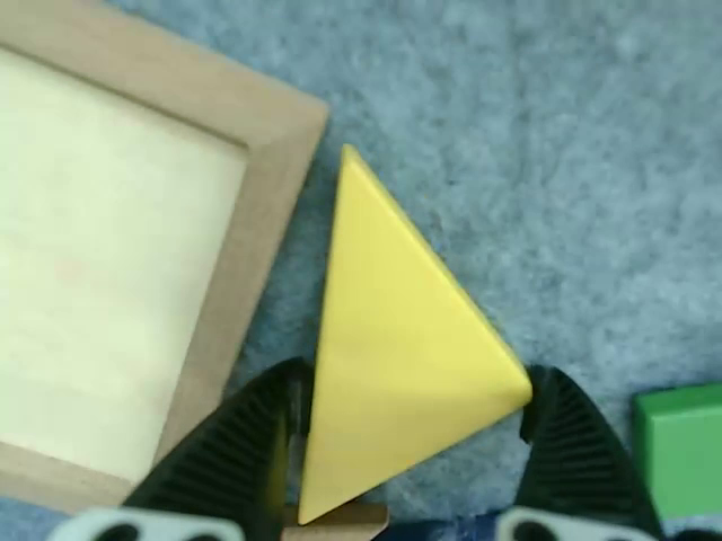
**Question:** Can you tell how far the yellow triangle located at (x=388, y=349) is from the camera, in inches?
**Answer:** 3.9 inches or so.

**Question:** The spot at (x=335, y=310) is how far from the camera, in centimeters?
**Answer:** Maybe 9.6 centimeters.

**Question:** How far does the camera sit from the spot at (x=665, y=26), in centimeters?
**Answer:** Estimated at 8.1 centimeters.

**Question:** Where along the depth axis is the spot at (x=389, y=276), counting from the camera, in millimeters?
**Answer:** The camera is 93 millimeters from the spot at (x=389, y=276).

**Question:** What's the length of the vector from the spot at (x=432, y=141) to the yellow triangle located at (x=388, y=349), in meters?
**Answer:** They're about 0.040 meters apart.

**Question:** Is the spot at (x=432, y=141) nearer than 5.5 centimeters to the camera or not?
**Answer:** No

